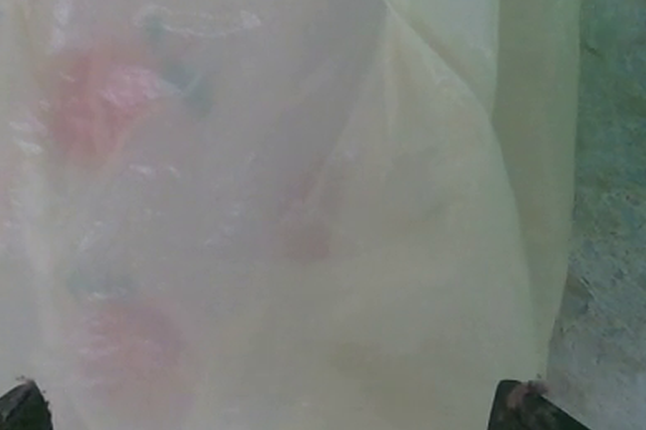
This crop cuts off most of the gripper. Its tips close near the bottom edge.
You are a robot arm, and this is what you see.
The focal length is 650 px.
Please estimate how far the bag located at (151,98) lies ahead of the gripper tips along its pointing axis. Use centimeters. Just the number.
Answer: 13.4
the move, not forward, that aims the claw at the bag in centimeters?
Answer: 3.8 to the left, then 0.4 up
